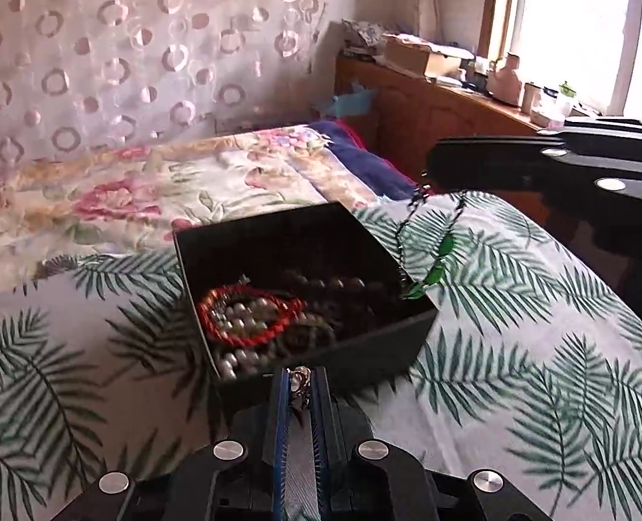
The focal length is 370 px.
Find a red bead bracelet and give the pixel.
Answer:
(250, 310)

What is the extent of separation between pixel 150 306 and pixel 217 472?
0.220 m

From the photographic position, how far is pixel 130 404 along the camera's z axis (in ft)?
0.632

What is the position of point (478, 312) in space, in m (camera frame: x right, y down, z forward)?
(0.133, 0.041, 0.289)

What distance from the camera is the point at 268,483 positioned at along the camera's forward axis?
0.069 m

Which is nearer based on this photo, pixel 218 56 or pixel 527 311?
pixel 527 311

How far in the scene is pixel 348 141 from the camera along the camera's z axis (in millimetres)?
1378

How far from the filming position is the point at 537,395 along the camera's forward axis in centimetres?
22.5

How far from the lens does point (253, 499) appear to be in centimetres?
6.5

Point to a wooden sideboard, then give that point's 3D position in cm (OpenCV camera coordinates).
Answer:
(451, 117), at (58.1, -63.8, 148.4)

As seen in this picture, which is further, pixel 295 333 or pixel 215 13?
pixel 215 13

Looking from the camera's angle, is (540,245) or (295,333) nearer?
(295,333)

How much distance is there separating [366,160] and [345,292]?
109.1cm

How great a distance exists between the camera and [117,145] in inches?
67.93

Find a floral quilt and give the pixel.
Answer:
(156, 190)

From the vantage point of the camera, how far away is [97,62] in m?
1.409

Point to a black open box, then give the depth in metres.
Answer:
(363,347), 0.187 metres

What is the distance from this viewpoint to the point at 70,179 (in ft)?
3.331

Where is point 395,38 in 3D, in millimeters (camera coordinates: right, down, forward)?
(389, -1129, 1609)

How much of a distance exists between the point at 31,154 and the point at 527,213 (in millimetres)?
2367

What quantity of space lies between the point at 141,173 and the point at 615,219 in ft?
4.029
